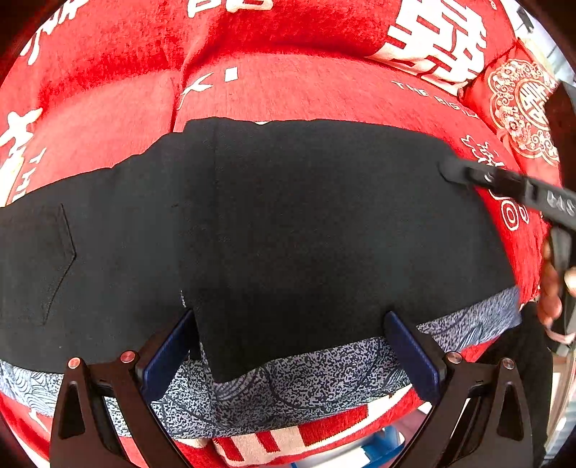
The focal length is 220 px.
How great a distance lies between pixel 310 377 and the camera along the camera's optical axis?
8.9 centimetres

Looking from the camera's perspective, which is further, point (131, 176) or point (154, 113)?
point (154, 113)

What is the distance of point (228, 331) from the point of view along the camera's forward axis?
8.6 centimetres

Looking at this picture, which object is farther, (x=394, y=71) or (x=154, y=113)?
(x=394, y=71)

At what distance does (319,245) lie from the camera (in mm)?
101

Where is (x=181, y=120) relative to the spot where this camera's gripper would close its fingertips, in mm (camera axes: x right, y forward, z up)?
(-120, 68, 174)

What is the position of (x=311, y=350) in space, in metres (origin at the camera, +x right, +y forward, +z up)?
(0.010, 0.092, -0.047)

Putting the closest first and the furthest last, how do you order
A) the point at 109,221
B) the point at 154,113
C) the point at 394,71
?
the point at 109,221 → the point at 154,113 → the point at 394,71

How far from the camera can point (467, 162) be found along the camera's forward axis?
0.112 metres

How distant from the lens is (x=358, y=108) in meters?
0.201

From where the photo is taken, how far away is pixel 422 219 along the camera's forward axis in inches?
4.46

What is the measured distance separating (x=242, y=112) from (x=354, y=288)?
0.186m

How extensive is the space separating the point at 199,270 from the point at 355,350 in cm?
8.1

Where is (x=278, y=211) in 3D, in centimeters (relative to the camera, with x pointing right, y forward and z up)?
(-0.5, 10.0, 1.5)

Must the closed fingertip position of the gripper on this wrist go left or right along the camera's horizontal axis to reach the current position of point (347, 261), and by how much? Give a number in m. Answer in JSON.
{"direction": "right", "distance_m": 0.028}

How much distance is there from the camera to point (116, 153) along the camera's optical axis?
0.153m

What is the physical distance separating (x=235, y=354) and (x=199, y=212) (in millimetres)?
65

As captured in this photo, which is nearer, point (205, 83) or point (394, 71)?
point (205, 83)

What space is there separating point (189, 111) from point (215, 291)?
0.223 meters

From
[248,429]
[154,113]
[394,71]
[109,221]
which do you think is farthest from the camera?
[394,71]

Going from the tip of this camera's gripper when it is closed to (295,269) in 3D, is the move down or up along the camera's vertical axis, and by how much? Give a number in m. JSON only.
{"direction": "up", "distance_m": 0.024}

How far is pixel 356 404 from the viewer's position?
0.088 meters

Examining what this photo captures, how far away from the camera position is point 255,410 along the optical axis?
3.25 inches

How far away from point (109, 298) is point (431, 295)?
0.191 m

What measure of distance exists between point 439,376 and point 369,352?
0.044 meters

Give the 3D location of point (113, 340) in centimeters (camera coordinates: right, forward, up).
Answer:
(-10.8, 9.4, -5.9)

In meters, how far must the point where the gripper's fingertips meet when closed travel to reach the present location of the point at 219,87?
0.258
